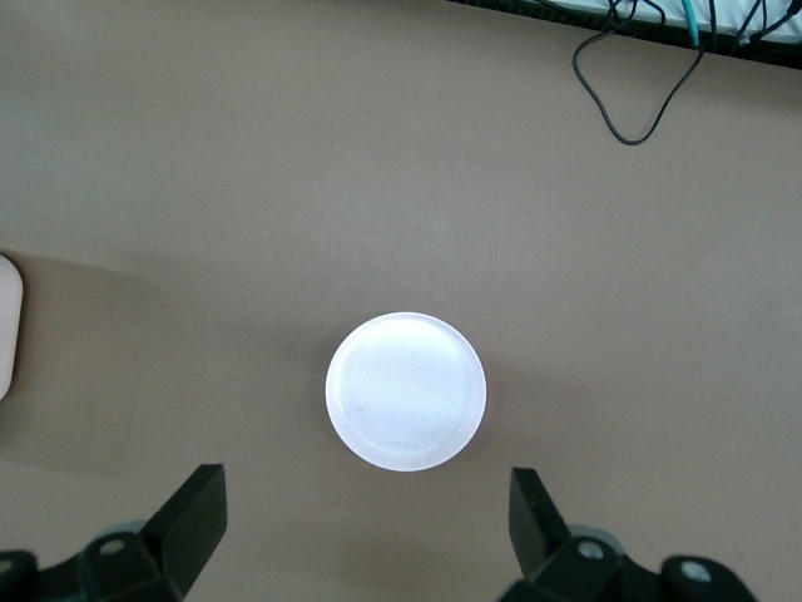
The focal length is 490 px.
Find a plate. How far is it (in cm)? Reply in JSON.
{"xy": [405, 379], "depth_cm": 56.5}
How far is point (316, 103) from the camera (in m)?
0.56
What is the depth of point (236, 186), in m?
0.57
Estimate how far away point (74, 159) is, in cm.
57.8
